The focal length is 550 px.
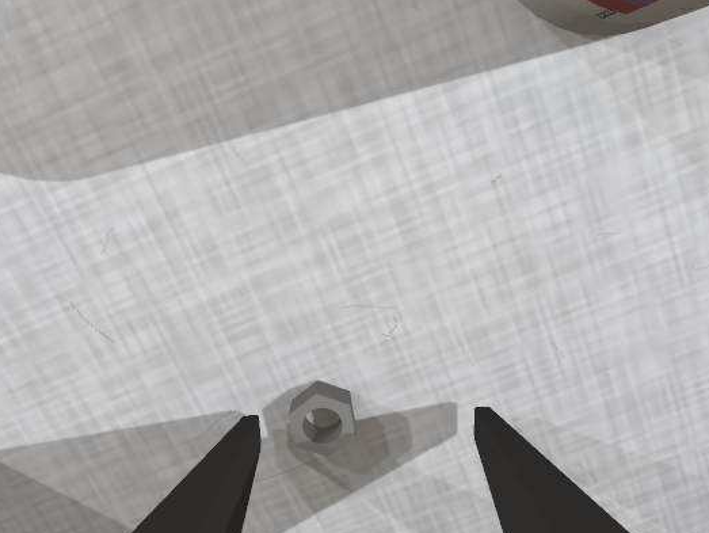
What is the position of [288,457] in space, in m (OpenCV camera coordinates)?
(-0.019, 0.053, 0.154)

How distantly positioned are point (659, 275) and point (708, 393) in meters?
0.039

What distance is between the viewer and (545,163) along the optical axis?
137mm

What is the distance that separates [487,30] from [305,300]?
0.257 ft

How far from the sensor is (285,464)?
6.08 inches

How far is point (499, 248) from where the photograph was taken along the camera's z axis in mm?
141

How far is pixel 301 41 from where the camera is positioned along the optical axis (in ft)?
0.425

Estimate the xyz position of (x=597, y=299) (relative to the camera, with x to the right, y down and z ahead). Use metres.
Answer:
(0.064, 0.009, 0.145)

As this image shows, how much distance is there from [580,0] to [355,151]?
0.057m

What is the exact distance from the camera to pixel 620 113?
5.28 inches

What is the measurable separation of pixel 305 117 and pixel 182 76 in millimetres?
30

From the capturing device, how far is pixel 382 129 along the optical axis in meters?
0.134

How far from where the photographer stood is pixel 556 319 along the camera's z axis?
146 mm

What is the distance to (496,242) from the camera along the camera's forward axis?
0.462ft
